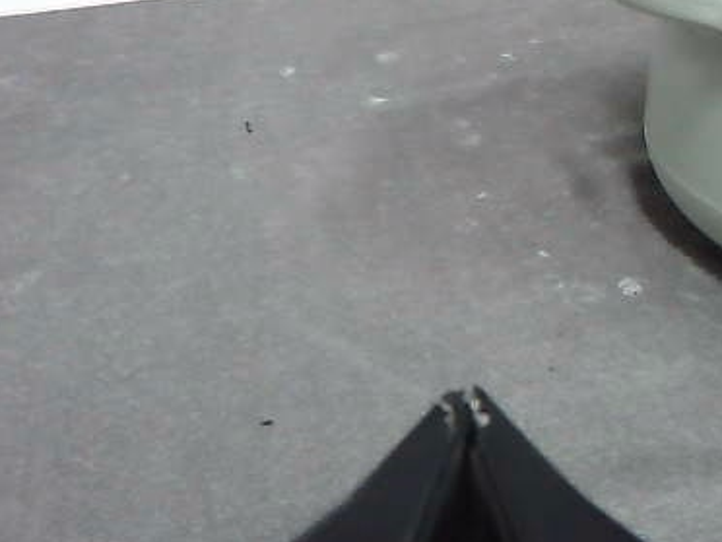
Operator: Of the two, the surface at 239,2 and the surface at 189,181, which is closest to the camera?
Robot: The surface at 189,181.
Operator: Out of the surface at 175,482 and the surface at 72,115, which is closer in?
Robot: The surface at 175,482.
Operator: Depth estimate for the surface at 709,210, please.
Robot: 33.0cm.
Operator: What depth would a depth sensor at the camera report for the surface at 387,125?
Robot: 49.9cm.
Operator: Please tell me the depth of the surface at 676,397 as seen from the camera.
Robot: 29.8cm.
